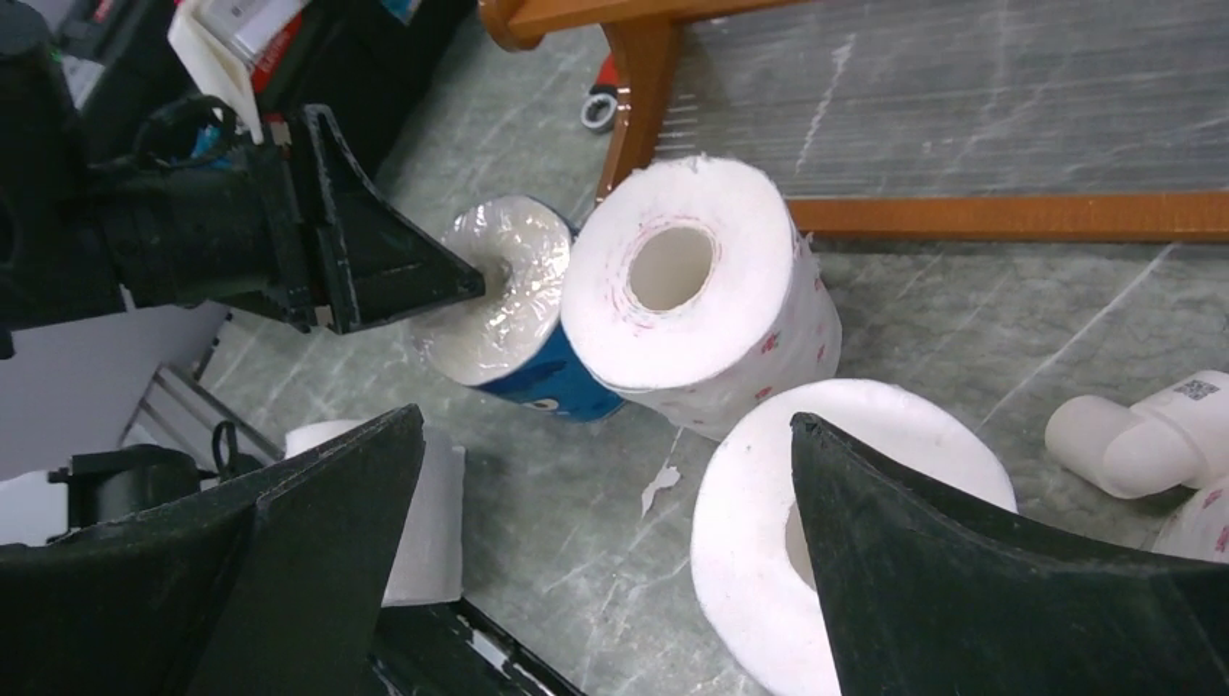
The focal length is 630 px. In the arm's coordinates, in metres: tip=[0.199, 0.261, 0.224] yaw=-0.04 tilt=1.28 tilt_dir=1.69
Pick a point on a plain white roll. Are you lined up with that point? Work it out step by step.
Plain white roll: pixel (702, 325)
Spot straight below the gripper: (740, 483)
Gap right in the image ≈ -0.012 m
Gap up in the image ≈ 0.064 m
Image right, in the arm's axes = (cos(yaw), sin(yaw)) = (cos(-0.04), sin(-0.04)) = (0.999, -0.040)
Image up, in the arm's axes = (-sin(yaw), cos(yaw)) = (0.040, 0.999)
Move = gap right · image right + gap up · image up = -0.012 · (0.999, -0.040) + 0.064 · (0.040, 0.999) = (-0.009, 0.064) m
New position = tip + move = (0.199, 0.261) + (-0.009, 0.064) = (0.190, 0.325) m
Distance to move = √((-0.009)² + 0.064²) = 0.065 m
Lined up (within 0.02 m)? 0.065 ≥ 0.02, so no
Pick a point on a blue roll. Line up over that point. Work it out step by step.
Blue roll: pixel (493, 341)
Spot straight below the gripper: (740, 483)
Gap right in the image ≈ -0.129 m
Gap up in the image ≈ 0.082 m
Image right, in the arm's axes = (cos(yaw), sin(yaw)) = (cos(-0.04), sin(-0.04)) = (0.999, -0.040)
Image up, in the arm's axes = (-sin(yaw), cos(yaw)) = (0.040, 0.999)
Move = gap right · image right + gap up · image up = -0.129 · (0.999, -0.040) + 0.082 · (0.040, 0.999) = (-0.126, 0.087) m
New position = tip + move = (0.199, 0.261) + (-0.126, 0.087) = (0.073, 0.348) m
Distance to move = √((-0.126)² + 0.087²) = 0.153 m
Lined up already (within 0.02 m)? 0.153 ≥ 0.02, so no
